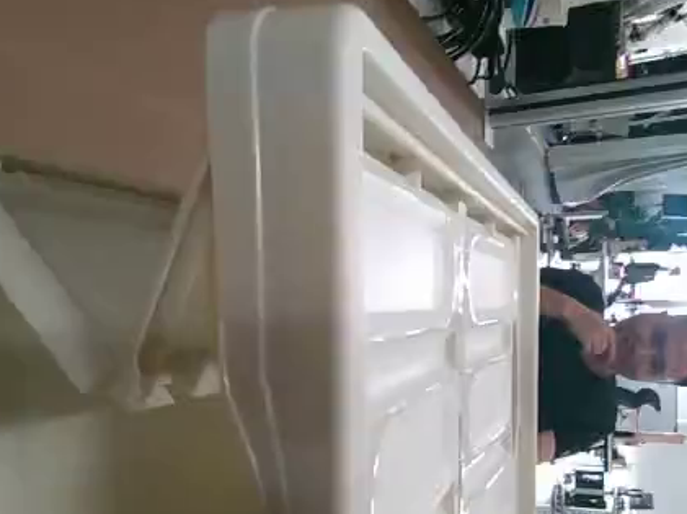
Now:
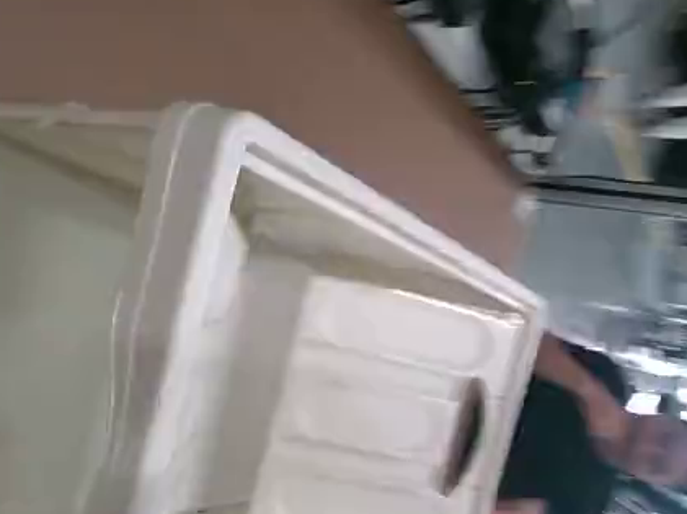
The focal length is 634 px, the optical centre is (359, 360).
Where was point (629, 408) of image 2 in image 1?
[606, 317]
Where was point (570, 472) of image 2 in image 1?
[570, 395]
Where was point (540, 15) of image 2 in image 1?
out of view
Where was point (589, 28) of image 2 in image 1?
out of view
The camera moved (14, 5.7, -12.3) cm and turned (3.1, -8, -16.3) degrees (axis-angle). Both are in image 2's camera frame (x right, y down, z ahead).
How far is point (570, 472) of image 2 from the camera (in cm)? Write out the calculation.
Same point in image 1: (570, 395)
Lens distortion: small
Corrected for the turn = (570, 395) rotated by (-3.1, 8, 16.3) degrees = (650, 507)
Shift in x = 650 - 570 = 80 px
Pixels from centre = 650 - 359 = 291 px
Depth = (focal length * move right - pixels from centre * move ahead) / shift = (634 * 14 - 291 * (-12.3)) / 80 = (8876 - (-3579.3)) / 80 = 12455.3 / 80 = 155.7 cm
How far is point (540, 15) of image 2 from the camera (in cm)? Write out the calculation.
Same point in image 1: out of view, so can't triangulate
Depth ~ 84.5 cm
